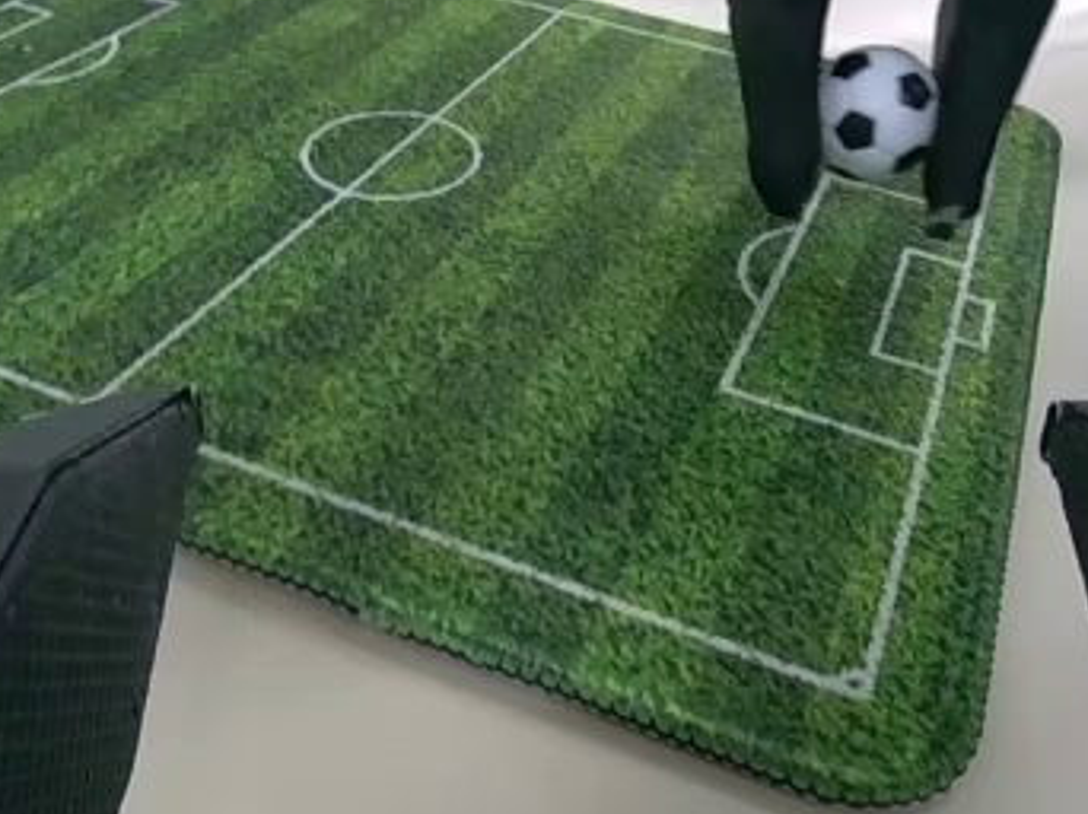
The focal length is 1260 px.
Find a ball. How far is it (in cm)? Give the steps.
Location: (879, 109)
Edges: (878, 46), (878, 182)
Apparent size = 182 - 46 = 136 px
Actual size ≈ 2.5 cm
Depth = focal length × actual size / apparent size = 1260 × 2.5 / 136 = 23.2 cm
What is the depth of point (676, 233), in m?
0.237
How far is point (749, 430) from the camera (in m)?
0.192
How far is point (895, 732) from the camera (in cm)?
14.9
